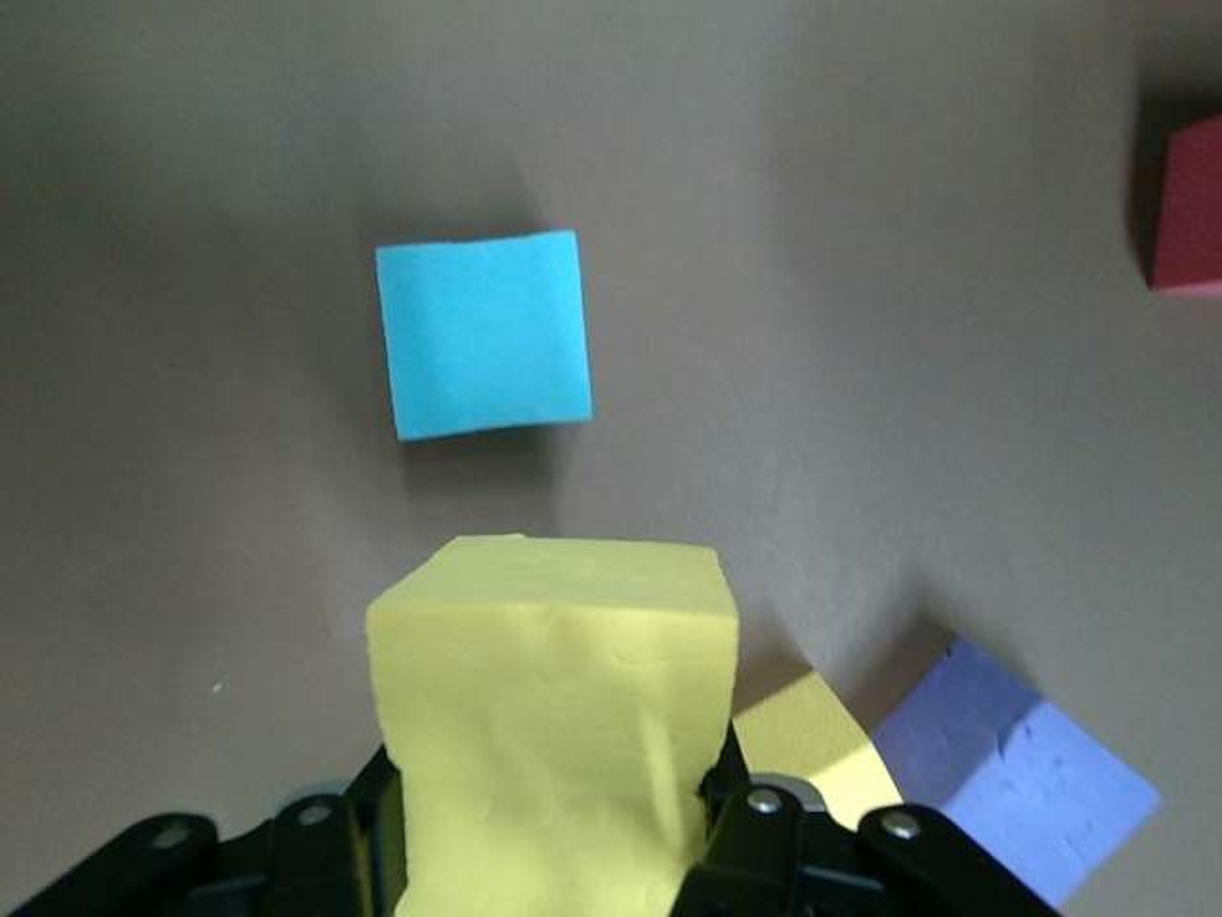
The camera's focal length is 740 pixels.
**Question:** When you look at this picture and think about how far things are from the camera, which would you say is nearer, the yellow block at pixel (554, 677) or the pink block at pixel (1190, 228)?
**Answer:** the yellow block

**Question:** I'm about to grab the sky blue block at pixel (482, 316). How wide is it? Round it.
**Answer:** approx. 6 centimetres

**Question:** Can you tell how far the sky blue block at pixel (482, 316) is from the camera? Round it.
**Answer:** approx. 23 centimetres

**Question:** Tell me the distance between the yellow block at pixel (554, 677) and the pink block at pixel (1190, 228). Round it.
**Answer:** approx. 30 centimetres

